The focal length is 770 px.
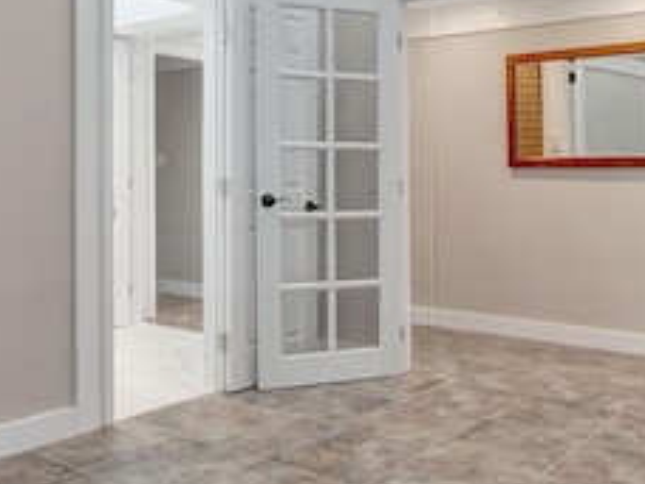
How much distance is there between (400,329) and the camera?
4132 mm

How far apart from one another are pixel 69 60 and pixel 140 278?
3.02 m

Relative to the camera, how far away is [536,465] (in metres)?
2.81

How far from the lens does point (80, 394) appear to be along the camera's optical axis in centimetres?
328

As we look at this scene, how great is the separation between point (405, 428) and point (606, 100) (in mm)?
2592

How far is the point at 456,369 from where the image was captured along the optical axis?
424 centimetres

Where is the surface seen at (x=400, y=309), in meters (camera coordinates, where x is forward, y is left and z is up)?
(4.13, -0.43, -0.36)

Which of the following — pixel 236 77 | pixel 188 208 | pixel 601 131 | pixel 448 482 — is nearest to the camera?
pixel 448 482

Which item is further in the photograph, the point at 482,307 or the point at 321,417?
the point at 482,307

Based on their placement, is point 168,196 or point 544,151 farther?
point 168,196

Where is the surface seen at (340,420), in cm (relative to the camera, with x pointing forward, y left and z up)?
(338, -10, -76)

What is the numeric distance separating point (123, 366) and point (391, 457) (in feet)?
6.97

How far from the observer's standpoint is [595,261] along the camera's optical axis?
4.71 meters

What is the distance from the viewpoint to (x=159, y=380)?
4.19 m

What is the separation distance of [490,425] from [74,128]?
6.95ft

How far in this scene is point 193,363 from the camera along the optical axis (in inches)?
180

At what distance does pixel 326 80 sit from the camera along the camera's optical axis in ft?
12.9

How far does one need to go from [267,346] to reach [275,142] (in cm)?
101

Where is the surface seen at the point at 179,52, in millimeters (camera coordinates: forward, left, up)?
(6081, 1092, 1496)

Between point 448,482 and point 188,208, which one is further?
point 188,208

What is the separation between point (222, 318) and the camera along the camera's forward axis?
3927mm

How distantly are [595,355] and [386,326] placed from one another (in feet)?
4.56

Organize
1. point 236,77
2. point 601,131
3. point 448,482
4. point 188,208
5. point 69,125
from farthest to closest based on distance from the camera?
1. point 188,208
2. point 601,131
3. point 236,77
4. point 69,125
5. point 448,482
